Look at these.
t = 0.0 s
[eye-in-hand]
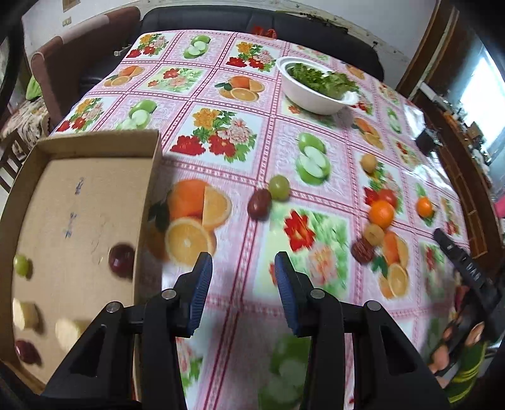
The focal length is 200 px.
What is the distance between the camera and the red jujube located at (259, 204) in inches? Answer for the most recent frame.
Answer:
Close to 7 inches.
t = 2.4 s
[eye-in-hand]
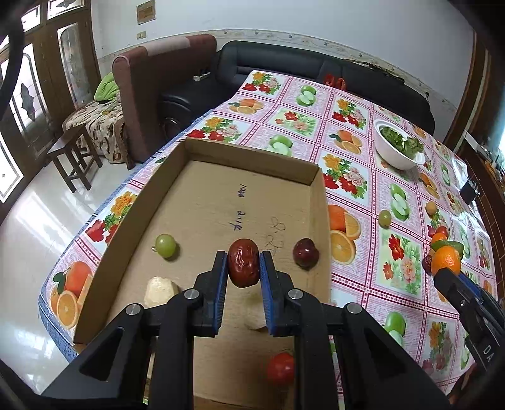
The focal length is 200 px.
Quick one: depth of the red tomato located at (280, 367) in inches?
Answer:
4 inches, roughly.
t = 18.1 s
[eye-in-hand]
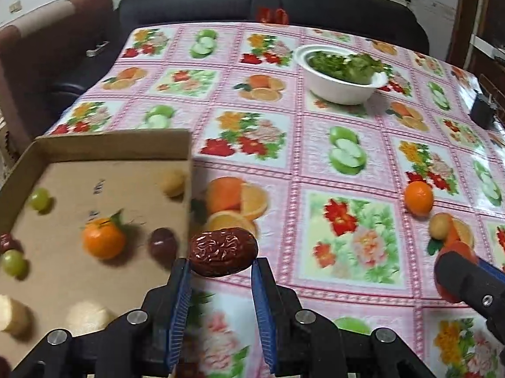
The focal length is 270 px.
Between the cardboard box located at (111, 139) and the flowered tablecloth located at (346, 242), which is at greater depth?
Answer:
The cardboard box, by depth.
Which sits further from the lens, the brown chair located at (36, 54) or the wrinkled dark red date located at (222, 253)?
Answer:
The brown chair is farther.
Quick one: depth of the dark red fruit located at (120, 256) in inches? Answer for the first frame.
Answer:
Roughly 5 inches from the viewpoint.
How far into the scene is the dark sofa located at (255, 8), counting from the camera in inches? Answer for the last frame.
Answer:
45 inches from the camera.
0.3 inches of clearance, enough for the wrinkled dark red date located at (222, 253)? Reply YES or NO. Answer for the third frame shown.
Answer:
NO.
